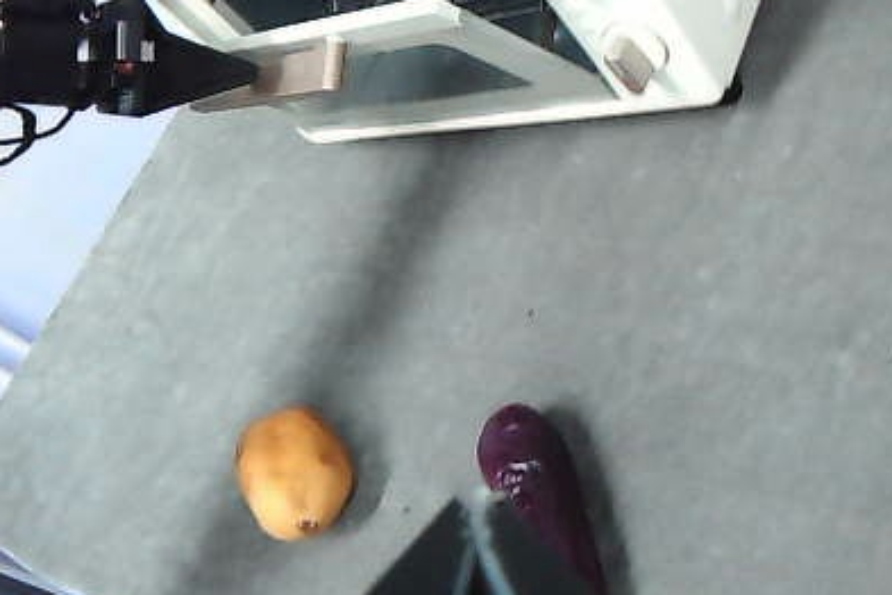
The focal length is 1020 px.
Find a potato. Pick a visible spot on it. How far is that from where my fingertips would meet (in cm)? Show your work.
Where the fingertips would meet: pixel (484, 520), depth ≈ 13.4 cm
Potato: pixel (293, 464), depth ≈ 59.0 cm
Ahead = object depth - fingertip depth = 59.0 - 13.4 = 45.6 cm
Right of the fingertips ≈ -11.0 cm
Down from the fingertips ≈ 5.6 cm
Straight-line distance = √(ahead² + right² + down²) = √(45.6² + (-11.0)² + 5.6²) = 47.2 cm
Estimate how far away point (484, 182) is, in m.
0.693
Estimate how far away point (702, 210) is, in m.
0.570
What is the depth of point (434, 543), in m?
0.113
